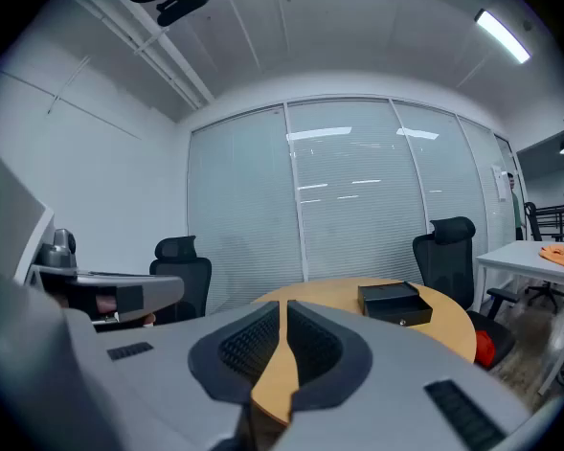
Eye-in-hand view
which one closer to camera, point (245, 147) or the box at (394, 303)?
The box at (394, 303)
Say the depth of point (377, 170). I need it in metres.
0.999 metres
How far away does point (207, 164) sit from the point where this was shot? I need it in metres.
1.225 metres
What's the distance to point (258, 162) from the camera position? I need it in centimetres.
114.8 centimetres
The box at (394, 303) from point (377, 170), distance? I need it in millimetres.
986 millimetres
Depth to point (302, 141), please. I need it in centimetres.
110.1 centimetres
